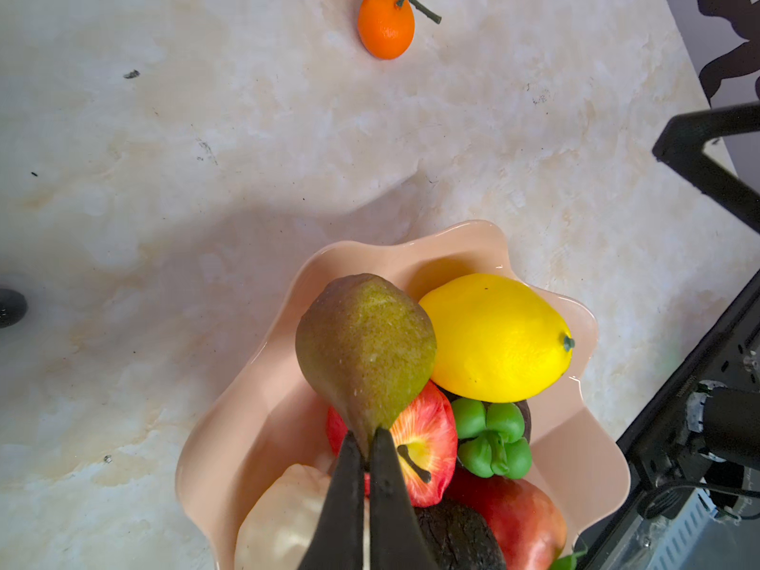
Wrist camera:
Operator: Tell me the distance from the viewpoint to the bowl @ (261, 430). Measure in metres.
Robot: About 0.164 m.
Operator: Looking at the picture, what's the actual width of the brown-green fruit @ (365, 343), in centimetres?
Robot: Approximately 4.6 cm.
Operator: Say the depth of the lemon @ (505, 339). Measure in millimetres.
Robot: 145 mm, roughly.
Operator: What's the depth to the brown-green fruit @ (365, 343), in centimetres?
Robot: About 9.9 cm.
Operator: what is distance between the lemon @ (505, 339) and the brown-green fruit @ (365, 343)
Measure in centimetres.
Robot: About 7.9 cm, straight-line.
